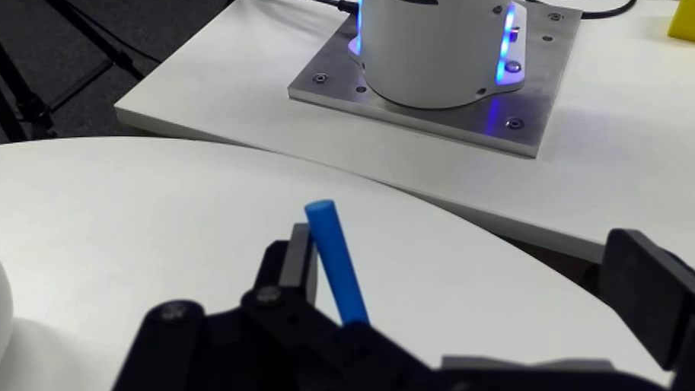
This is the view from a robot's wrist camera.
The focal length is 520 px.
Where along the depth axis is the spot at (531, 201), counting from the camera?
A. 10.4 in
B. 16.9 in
B
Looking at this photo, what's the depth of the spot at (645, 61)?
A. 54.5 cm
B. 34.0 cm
A
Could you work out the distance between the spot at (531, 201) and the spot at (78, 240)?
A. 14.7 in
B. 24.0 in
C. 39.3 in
A
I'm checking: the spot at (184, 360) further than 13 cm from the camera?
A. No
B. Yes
A
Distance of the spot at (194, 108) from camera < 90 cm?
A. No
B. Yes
B
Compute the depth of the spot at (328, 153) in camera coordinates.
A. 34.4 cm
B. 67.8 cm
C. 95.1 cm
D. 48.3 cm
D
